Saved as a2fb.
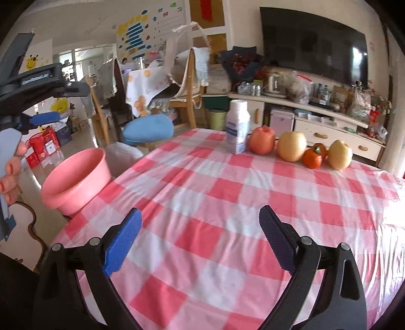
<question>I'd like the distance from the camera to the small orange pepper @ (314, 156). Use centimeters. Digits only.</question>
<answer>30</answer>
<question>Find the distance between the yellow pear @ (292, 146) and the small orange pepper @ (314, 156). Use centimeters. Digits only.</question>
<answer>6</answer>
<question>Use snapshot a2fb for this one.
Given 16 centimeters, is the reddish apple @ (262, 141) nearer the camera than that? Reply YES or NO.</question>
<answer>NO</answer>
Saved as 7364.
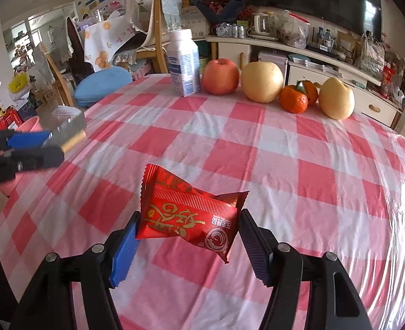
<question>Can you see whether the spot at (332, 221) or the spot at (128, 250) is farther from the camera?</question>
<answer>spot at (332, 221)</answer>
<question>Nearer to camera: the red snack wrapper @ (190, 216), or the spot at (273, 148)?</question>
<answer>red snack wrapper @ (190, 216)</answer>
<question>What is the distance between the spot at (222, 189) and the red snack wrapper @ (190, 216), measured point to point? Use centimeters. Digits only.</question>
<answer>8</answer>
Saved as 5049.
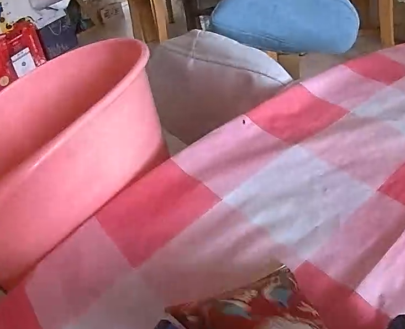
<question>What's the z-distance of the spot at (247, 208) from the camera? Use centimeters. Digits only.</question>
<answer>16</answer>
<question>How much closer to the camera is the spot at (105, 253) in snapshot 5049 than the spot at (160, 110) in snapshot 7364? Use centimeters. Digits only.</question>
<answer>13</answer>
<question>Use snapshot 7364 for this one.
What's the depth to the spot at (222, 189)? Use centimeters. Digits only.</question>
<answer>18</answer>
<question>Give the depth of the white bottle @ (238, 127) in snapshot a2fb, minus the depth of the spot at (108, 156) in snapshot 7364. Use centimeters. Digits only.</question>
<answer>13</answer>
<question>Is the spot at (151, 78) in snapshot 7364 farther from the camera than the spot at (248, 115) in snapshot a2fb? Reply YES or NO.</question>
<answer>YES</answer>
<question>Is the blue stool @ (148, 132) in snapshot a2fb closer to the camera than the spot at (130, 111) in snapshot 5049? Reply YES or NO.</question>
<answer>NO</answer>
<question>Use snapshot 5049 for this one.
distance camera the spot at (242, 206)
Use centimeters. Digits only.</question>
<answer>16</answer>
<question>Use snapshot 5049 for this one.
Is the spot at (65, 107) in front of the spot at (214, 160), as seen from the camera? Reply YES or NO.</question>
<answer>NO</answer>
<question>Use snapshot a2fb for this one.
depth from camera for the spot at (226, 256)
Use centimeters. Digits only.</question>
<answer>18</answer>
